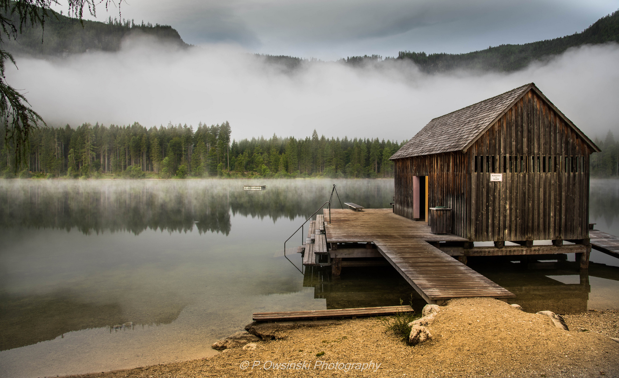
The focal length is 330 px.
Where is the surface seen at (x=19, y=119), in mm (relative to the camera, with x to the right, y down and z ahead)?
(-4231, -1010, 4809)

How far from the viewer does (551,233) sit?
1131 centimetres

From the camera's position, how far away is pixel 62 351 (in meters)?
6.81

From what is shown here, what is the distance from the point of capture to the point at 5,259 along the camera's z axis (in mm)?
14836

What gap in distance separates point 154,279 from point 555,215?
14.3 meters

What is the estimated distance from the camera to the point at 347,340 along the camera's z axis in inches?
235

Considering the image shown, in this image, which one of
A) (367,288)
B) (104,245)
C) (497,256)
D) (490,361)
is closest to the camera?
(490,361)

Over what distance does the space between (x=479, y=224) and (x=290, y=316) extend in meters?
7.34

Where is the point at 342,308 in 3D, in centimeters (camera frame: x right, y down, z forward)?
(88, 320, 880)

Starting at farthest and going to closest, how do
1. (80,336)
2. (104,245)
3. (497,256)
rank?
(104,245), (497,256), (80,336)

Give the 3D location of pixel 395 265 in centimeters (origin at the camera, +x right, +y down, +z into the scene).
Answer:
(229, 205, 878)

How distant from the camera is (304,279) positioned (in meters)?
11.8

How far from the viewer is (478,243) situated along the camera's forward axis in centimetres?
1789

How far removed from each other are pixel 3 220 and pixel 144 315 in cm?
2629

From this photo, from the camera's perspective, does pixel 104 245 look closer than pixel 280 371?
No

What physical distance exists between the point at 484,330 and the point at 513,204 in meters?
7.20

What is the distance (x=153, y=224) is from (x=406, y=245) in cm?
1993

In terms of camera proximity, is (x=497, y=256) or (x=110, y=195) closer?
(x=497, y=256)

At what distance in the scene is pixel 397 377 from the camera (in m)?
4.53

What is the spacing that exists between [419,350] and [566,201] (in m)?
9.65

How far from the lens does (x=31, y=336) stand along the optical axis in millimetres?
7504

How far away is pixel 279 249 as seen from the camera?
1655 centimetres

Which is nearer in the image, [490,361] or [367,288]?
[490,361]
